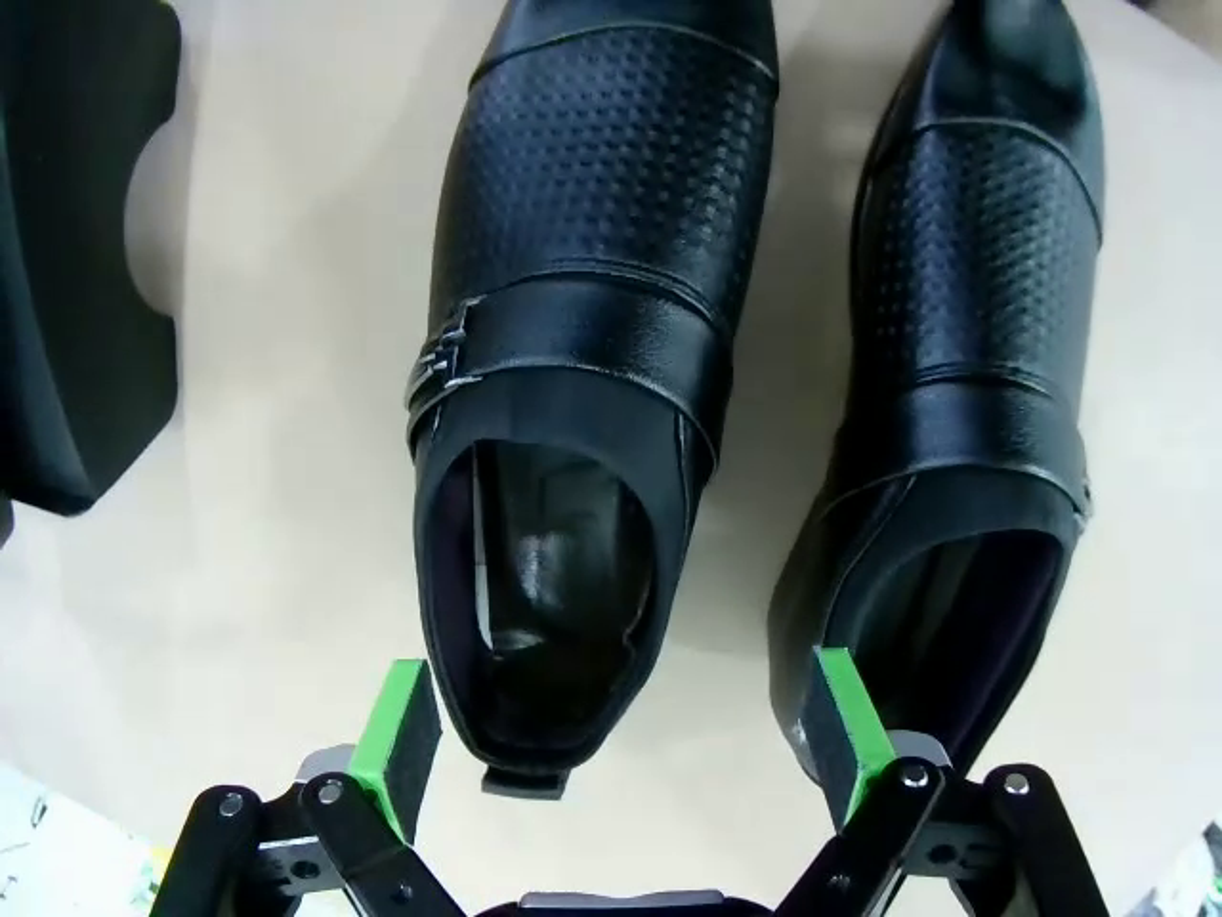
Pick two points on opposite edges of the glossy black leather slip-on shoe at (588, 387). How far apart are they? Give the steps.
Physical span ~ 7.4 cm
Edge pixels: (420, 357), (723, 412)
Span in pixels = sqrt((723 - 420)**2 + (412 - 357)**2) = 308 px
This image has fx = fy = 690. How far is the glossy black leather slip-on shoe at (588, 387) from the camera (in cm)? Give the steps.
Distance from the camera = focal length * physical span / span in pixels = 690 * 7.4 / 308 = 16.6 cm
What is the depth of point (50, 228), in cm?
15.4
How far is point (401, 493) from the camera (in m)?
0.253
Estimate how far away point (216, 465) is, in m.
0.254
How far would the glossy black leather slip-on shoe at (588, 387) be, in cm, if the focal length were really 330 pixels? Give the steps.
Distance from the camera = focal length * physical span / span in pixels = 330 * 7.4 / 308 = 7.9 cm
